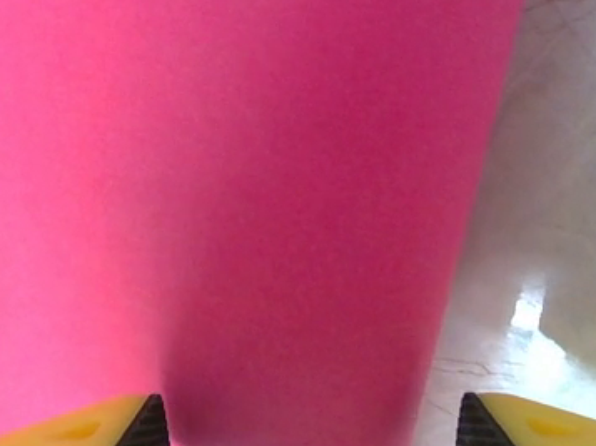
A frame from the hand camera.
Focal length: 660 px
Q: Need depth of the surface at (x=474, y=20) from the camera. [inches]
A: About 3.4 in.
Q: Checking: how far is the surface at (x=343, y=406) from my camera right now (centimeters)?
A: About 10.9 cm.
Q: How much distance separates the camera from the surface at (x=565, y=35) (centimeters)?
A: About 8.7 cm.
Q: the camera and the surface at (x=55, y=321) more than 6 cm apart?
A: Yes.
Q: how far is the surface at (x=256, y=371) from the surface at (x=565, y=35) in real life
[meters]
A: About 0.069 m.
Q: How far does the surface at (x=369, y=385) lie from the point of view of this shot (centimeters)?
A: About 10.8 cm.
